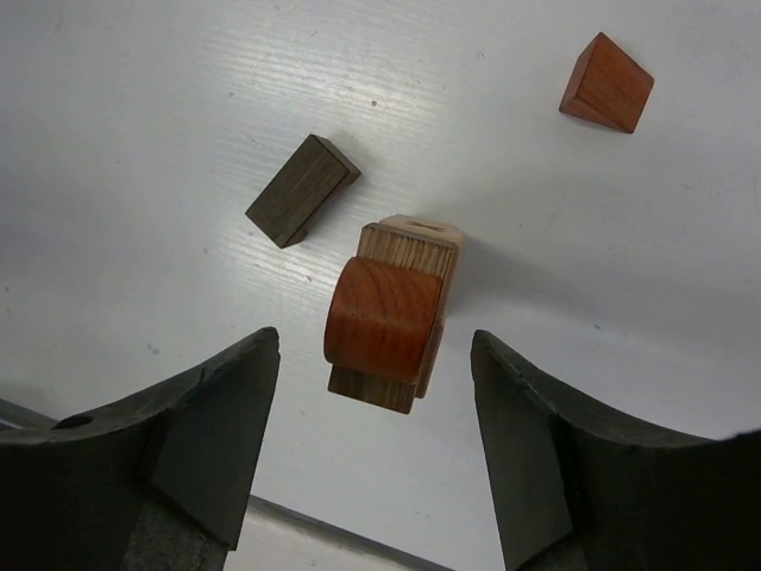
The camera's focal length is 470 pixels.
> If a tool sweeps the tan block near x=410, y=244 rightward in the camera image, does the tan block near x=410, y=244 get closer to the reddish-brown wedge?
Yes.
> If a robot told to pick up whichever of the dark brown cuboid or the reddish-brown wedge is on the left grabbed the wrong one, which did it grab?
The reddish-brown wedge.
> Which direction should the tan block near x=410, y=244 be pushed, toward the camera or away from the camera, so it ends up the same distance from the lens as the dark brown cuboid?
Away from the camera.
